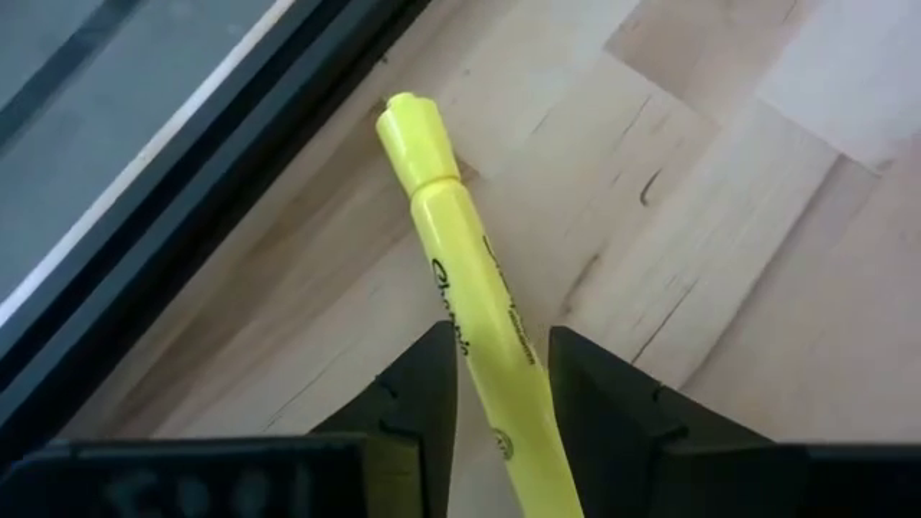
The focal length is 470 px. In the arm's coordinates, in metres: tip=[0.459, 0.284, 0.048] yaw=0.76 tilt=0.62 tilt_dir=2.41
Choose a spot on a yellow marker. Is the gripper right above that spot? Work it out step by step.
Yellow marker: pixel (461, 310)
Where the gripper would land: (507, 346)
Offset right in the image ≈ -0.011 m
Offset up in the image ≈ 0.009 m
Image right, in the arm's axes = (cos(yaw), sin(yaw)) = (cos(0.76), sin(0.76)) = (0.725, 0.689)
Image up, in the arm's axes = (-sin(yaw), cos(yaw)) = (-0.689, 0.725)
Move = offset right × image right + offset up × image up = -0.011 × (0.725, 0.689) + 0.009 × (-0.689, 0.725) = (-0.014, -0.001) m
New position = tip + move = (0.459, 0.284) + (-0.014, -0.001) = (0.445, 0.283) m
Length of the move = √((-0.014)² + (-0.001)²) = 0.014 m
Lined up (within 0.02 m)? 0.014 < 0.02, so yes
